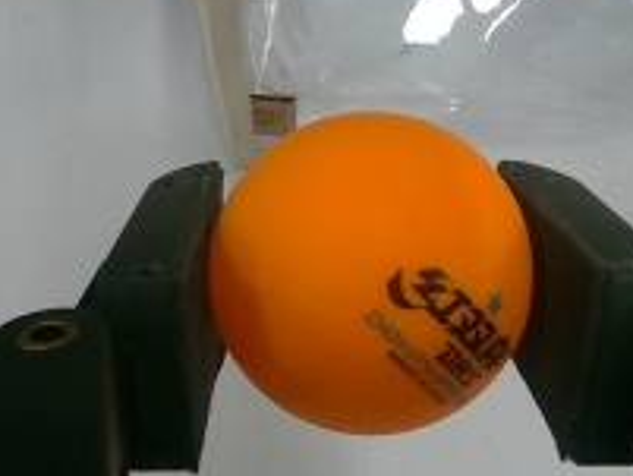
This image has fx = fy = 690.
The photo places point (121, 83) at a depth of 32.5 cm.
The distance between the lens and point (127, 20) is 33.0 cm.
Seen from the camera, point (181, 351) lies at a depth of 7.8 cm.
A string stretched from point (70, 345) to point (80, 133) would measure 27.3 cm.
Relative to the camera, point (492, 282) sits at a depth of 8.6 cm.
